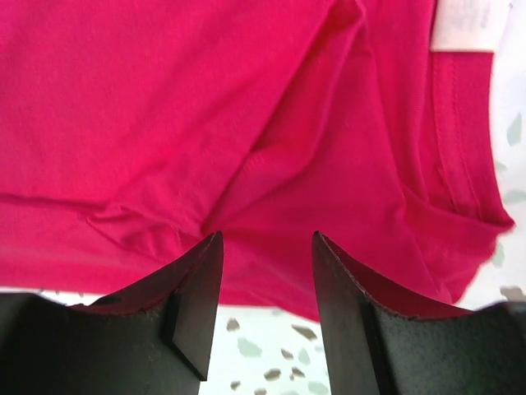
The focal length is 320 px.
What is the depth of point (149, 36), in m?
0.167
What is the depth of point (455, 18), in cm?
14.3
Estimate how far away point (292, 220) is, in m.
0.185
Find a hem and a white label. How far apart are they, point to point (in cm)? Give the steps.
Hem: at (468, 132), depth ≈ 16.0 cm
White label: at (464, 23), depth ≈ 14.3 cm
Offset across the image ≈ 4.6 cm
Depth offset = 16.0 - 14.3 = 1.7 cm
Total distance = √(offset across the image² + depth offset²) = √(4.6² + 1.7²) = 4.9 cm
